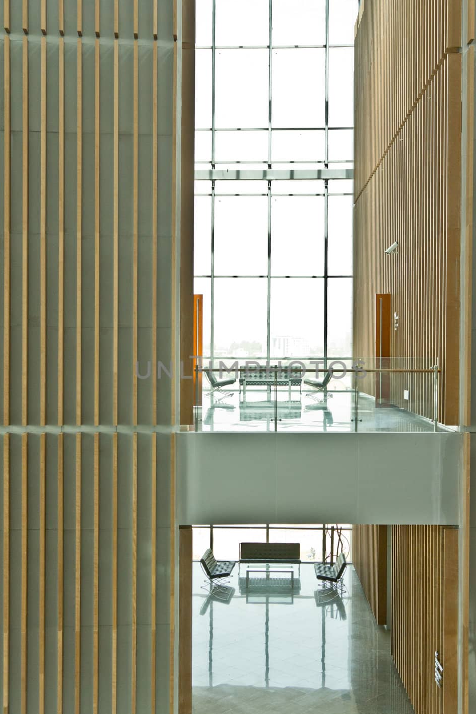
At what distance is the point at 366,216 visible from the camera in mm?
14615

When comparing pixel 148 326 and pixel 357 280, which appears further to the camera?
pixel 357 280

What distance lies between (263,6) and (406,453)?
14.0 m

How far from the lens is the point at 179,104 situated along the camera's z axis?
7824mm

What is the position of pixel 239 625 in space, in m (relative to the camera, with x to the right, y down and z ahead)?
(0.03, 5.28, 12.29)

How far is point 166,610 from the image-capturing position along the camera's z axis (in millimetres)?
7630

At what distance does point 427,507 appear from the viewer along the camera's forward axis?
24.9ft

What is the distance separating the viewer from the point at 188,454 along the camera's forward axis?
302 inches

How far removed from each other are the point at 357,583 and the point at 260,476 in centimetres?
813

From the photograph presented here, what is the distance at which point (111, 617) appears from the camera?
24.9 ft

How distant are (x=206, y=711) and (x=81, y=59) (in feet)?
29.7

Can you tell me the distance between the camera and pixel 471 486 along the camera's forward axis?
7541 millimetres

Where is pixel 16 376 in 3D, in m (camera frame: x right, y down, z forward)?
(-2.71, 0.24, 7.76)

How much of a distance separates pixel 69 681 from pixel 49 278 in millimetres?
4859

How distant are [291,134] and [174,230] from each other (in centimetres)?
1037

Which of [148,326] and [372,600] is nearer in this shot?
[148,326]

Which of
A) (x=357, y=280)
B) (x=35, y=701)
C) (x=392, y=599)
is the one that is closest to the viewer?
(x=35, y=701)

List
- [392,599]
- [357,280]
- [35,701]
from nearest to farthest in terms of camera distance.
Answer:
1. [35,701]
2. [392,599]
3. [357,280]

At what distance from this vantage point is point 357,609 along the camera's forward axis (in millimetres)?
12906

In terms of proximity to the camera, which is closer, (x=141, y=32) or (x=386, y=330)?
(x=141, y=32)

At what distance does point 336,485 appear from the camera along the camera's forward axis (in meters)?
7.69

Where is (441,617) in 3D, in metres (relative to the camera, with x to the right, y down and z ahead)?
(2.58, 3.30, 7.88)

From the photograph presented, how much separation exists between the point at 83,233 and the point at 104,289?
740 mm
